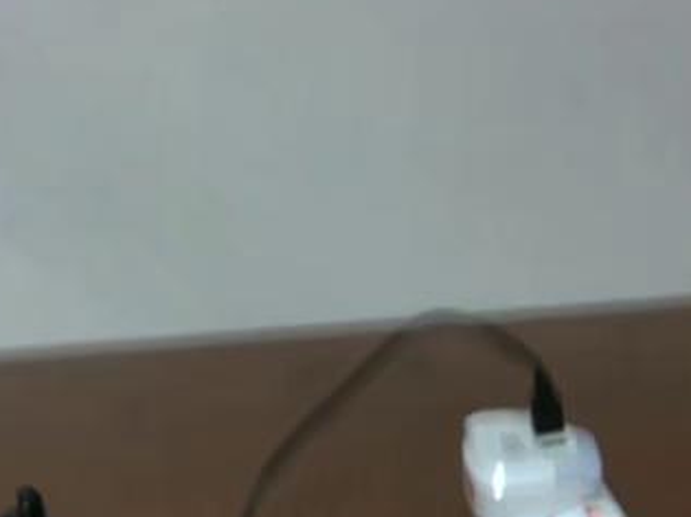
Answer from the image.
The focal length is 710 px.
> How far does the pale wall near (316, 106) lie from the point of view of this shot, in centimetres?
58.6
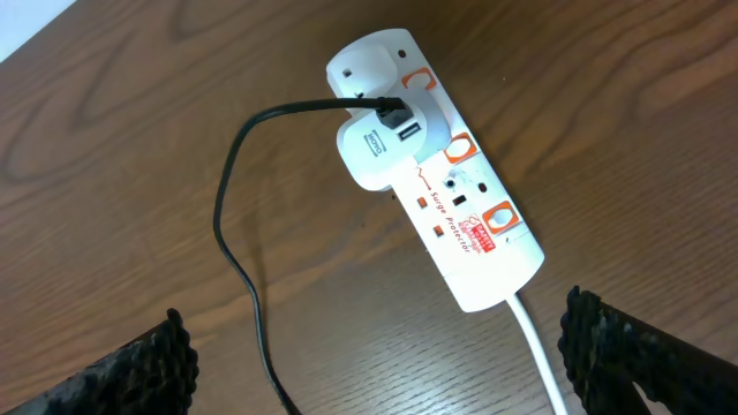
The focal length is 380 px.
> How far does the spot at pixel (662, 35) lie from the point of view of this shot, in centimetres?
24.7
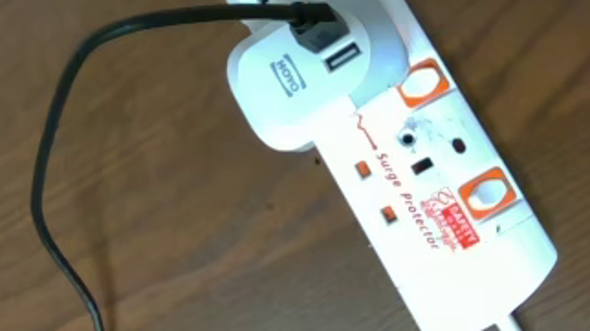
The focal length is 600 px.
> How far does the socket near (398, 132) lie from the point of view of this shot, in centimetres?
25.4
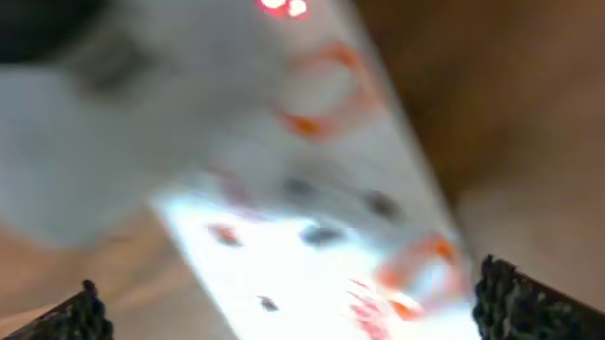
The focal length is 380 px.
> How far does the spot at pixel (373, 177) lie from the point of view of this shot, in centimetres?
9.3
